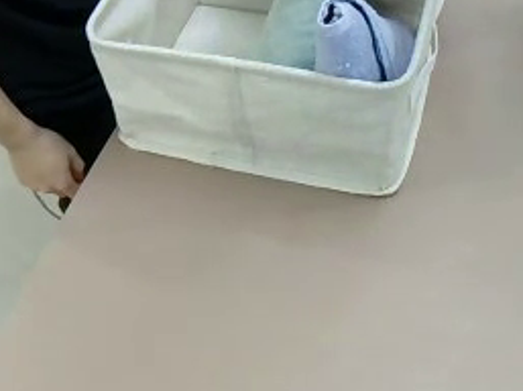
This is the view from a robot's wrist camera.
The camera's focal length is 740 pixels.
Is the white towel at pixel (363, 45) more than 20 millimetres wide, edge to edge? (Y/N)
Y
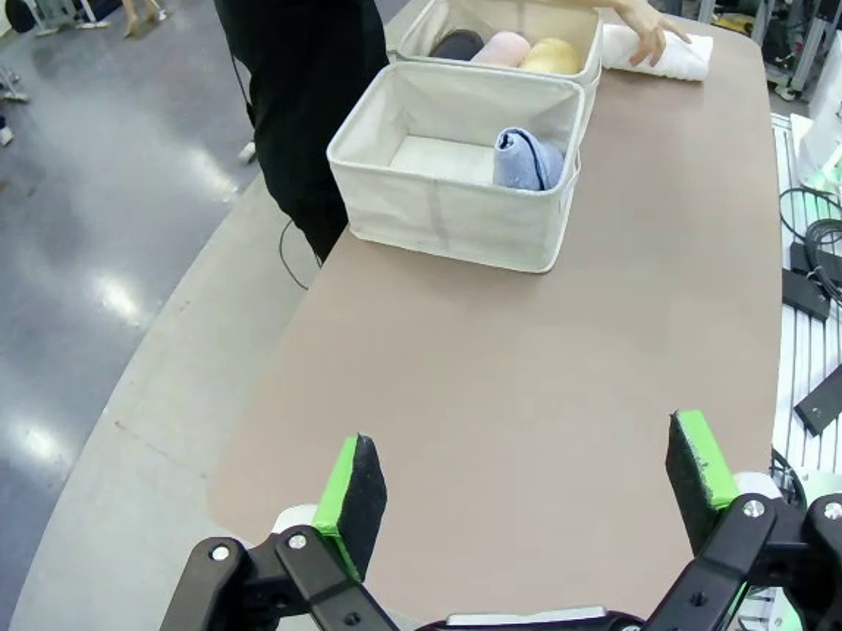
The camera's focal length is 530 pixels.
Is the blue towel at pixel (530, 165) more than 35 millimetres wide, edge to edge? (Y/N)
Y
